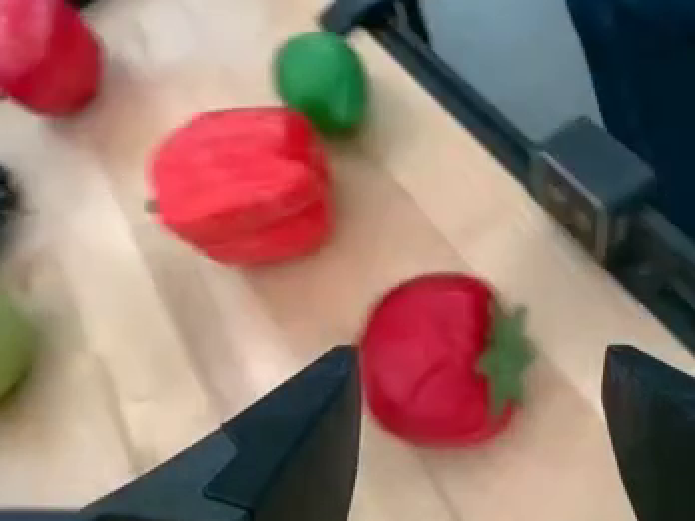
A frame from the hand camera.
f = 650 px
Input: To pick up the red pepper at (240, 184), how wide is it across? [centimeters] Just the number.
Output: 8
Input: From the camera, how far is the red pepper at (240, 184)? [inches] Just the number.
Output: 12
